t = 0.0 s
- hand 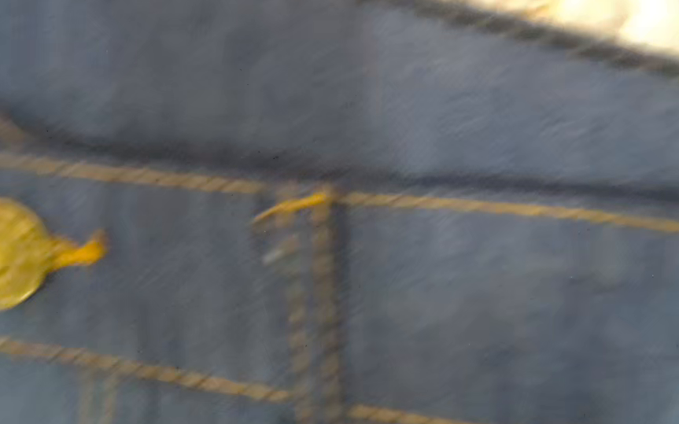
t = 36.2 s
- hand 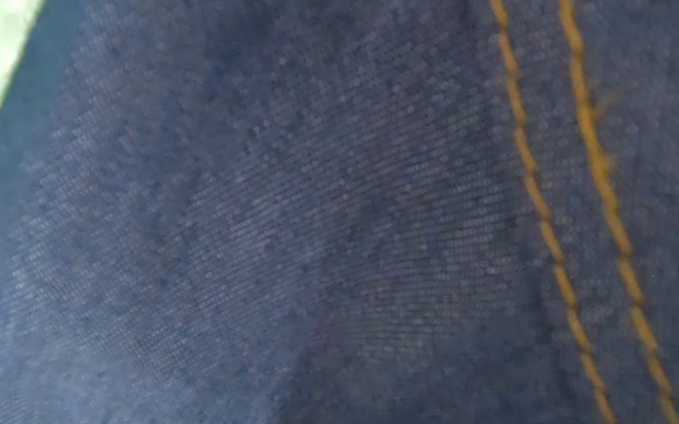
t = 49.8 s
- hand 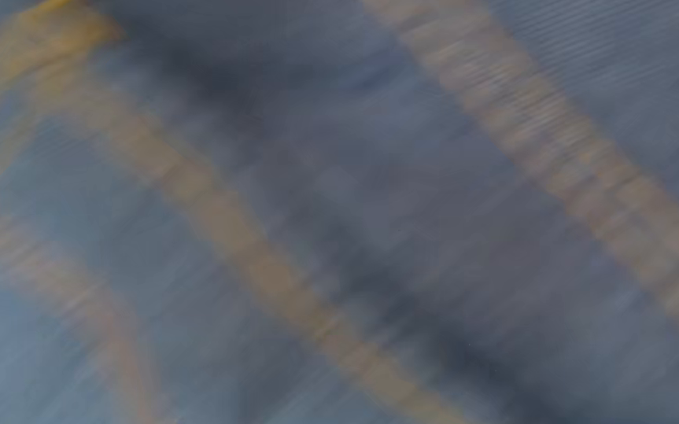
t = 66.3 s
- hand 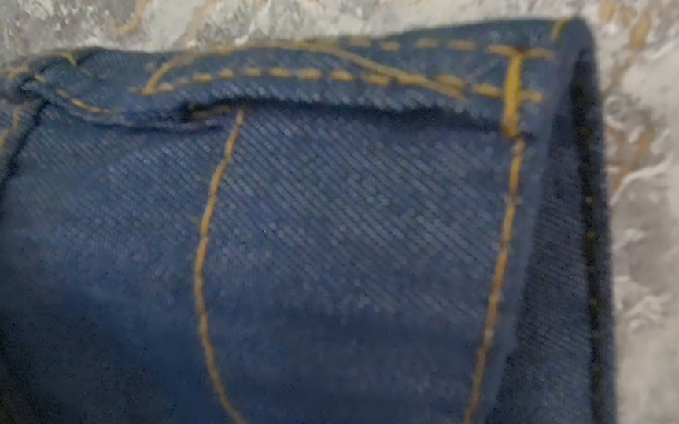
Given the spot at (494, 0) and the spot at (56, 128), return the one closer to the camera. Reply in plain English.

Going with the spot at (494, 0).

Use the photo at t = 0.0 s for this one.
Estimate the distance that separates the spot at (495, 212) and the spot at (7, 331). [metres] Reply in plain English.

That's roughly 0.108 meters.

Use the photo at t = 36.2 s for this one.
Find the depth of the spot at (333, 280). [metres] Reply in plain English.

I'd estimate 0.103 meters.

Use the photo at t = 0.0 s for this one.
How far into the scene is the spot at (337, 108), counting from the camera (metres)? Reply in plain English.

0.095 meters.

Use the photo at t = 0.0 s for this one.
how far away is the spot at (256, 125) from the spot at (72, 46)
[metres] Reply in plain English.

Looks like 0.043 meters.

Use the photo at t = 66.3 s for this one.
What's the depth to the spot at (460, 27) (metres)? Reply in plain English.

That's 0.085 meters.

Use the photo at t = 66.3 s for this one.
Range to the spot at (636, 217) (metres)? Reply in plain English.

It's about 0.078 meters away.

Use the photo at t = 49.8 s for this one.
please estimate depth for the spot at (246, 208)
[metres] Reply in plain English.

Around 0.116 meters.

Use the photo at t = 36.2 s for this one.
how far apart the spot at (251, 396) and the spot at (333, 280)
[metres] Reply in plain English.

I'd say 0.035 meters.

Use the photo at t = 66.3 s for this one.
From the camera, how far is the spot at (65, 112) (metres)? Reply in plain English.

It's about 0.114 meters away.

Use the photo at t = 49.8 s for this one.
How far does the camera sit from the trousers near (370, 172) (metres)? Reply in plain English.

The camera is 0.108 meters from the trousers near (370, 172).

